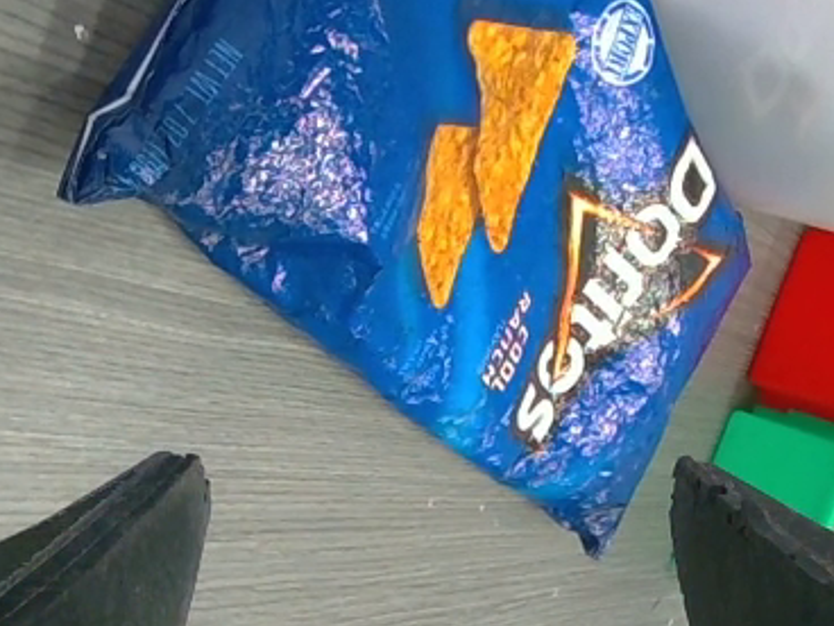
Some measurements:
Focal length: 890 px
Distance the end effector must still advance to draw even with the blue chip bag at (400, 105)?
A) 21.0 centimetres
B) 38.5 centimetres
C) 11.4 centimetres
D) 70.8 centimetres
C
